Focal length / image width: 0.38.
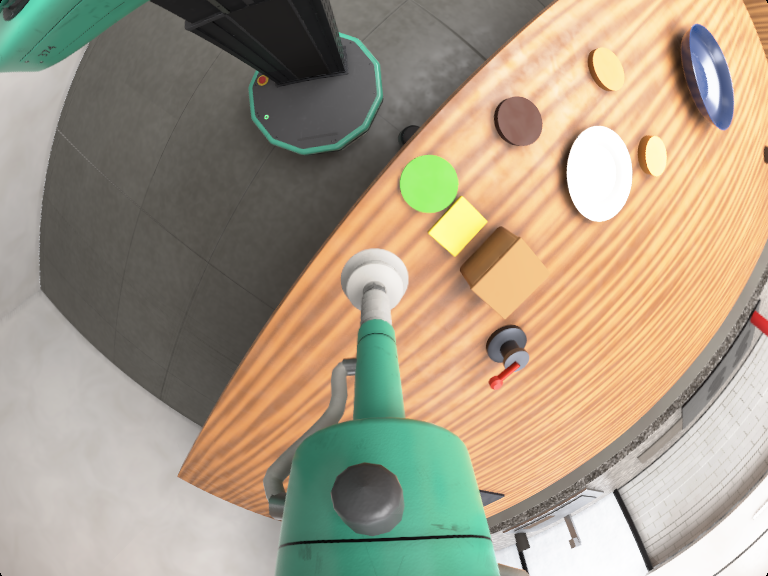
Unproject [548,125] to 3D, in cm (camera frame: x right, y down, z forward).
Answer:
(30.4, -30.0, 41.3)

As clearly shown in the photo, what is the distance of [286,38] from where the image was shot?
19.78 inches

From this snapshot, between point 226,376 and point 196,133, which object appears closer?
point 196,133

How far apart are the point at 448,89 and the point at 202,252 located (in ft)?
5.200

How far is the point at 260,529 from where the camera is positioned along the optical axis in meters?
1.765

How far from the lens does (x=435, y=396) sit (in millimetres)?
694

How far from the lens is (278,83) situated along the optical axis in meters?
0.873

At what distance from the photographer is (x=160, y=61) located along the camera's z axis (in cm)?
90.1

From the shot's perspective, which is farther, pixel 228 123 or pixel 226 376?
pixel 226 376

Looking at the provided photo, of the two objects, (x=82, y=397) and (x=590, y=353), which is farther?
(x=82, y=397)

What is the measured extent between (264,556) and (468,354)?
8.704ft

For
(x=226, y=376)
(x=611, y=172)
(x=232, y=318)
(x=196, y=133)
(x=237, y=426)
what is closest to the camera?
(x=611, y=172)

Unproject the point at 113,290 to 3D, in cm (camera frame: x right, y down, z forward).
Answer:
(-206.1, 1.9, 151.0)

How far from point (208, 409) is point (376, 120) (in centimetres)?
254.3

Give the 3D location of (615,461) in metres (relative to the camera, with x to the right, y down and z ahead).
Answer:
(1.417, 1.062, 1.128)

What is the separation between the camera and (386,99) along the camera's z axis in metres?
1.150

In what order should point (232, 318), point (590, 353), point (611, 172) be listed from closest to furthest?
1. point (611, 172)
2. point (590, 353)
3. point (232, 318)

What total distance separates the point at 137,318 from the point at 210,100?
5.403 feet

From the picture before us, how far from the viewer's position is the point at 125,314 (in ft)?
5.269

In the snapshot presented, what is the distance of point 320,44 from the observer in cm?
58.6

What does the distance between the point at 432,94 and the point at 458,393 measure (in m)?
1.272

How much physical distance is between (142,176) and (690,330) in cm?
286.9

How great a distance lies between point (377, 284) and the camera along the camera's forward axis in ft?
0.561
